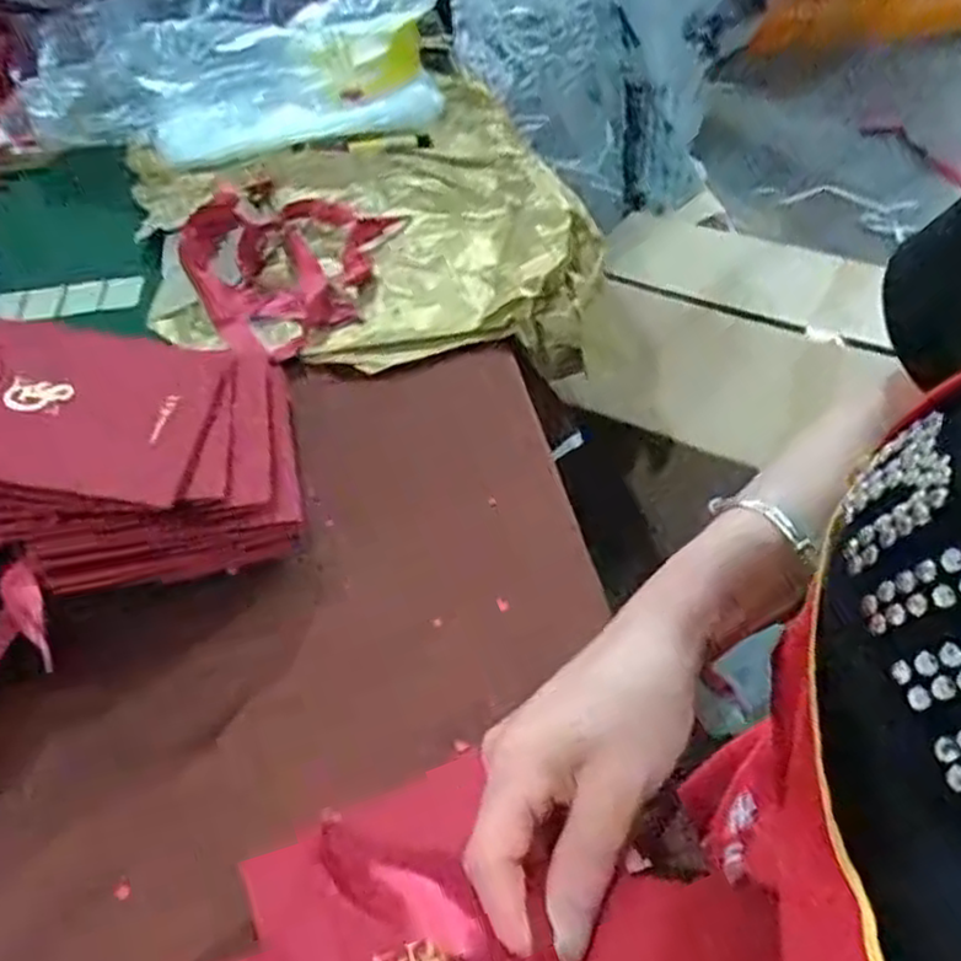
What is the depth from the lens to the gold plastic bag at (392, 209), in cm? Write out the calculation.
Edge pixels: (137, 230), (601, 246)
Real size across the line of sight: about 38.0 cm
Size in the image = sqrt((601 - 137)^2 + (246 - 230)^2) = 464 px
Focal length: about 840 px
Distance from the camera = focal length * real size / size in the image = 840 * 38.0 / 464 = 68.8 cm
